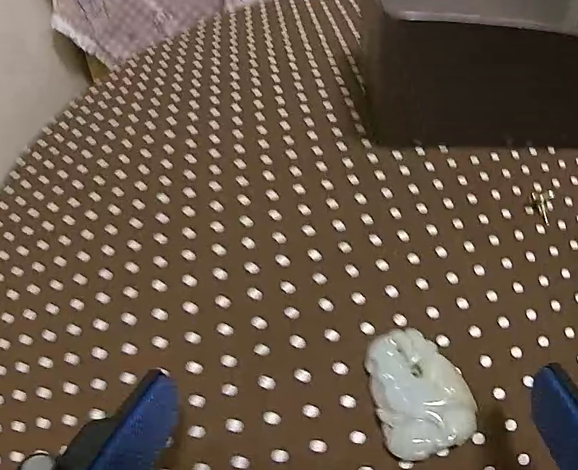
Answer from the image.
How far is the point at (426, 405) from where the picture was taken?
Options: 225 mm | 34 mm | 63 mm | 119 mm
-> 119 mm
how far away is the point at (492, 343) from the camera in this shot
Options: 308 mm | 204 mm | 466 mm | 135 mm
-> 135 mm
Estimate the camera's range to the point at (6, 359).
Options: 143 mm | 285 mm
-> 143 mm
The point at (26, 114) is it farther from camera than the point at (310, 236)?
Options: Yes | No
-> Yes
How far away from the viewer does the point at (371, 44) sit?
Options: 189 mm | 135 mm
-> 189 mm
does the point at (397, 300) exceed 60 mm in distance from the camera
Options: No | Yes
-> Yes
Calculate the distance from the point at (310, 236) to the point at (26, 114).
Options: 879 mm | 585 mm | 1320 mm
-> 879 mm
